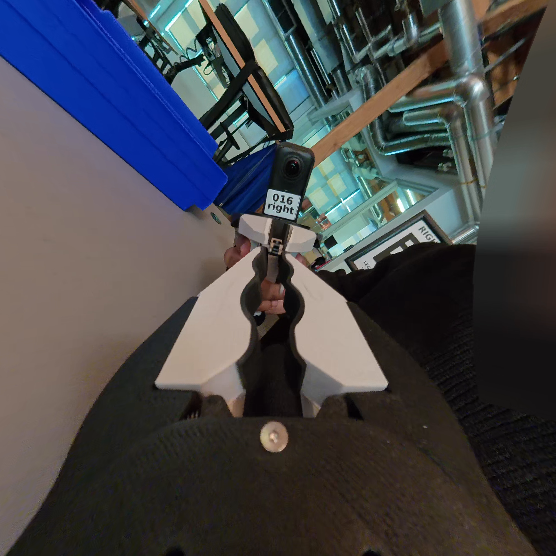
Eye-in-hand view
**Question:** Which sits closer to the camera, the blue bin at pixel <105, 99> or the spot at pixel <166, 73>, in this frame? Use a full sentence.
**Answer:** Depth-wise, of the blue bin at pixel <105, 99> and the spot at pixel <166, 73>, the nearer is the blue bin at pixel <105, 99>.

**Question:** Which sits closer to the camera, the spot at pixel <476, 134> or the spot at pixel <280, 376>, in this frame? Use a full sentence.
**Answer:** Depth-wise, of the spot at pixel <476, 134> and the spot at pixel <280, 376>, the nearer is the spot at pixel <280, 376>.

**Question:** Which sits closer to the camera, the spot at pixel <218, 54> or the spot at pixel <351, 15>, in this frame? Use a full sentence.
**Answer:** Depth-wise, of the spot at pixel <218, 54> and the spot at pixel <351, 15>, the nearer is the spot at pixel <218, 54>.

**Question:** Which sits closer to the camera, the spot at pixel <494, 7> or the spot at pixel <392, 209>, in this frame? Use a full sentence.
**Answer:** Depth-wise, of the spot at pixel <494, 7> and the spot at pixel <392, 209>, the nearer is the spot at pixel <494, 7>.

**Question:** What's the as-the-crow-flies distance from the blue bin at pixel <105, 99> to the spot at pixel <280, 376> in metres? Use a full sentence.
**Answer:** The blue bin at pixel <105, 99> and the spot at pixel <280, 376> sit about 0.40 m from each other.

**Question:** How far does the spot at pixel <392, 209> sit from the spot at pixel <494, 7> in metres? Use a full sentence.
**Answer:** The segment joining the spot at pixel <494, 7> and the spot at pixel <392, 209> has a length of 2.61 m.

